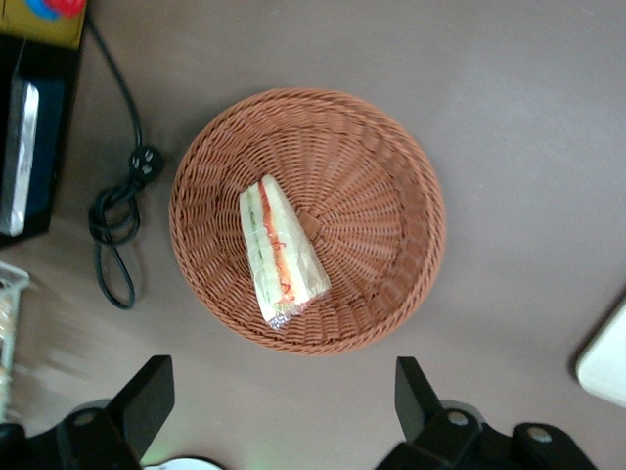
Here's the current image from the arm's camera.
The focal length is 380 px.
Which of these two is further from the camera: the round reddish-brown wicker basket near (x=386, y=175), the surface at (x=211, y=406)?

The surface at (x=211, y=406)

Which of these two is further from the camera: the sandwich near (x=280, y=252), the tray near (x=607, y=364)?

The tray

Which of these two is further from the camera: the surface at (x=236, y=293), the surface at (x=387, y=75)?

The surface at (x=236, y=293)

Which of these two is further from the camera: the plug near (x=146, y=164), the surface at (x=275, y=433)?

The surface at (x=275, y=433)

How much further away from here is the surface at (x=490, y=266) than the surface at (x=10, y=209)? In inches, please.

Approx. 2.9 inches

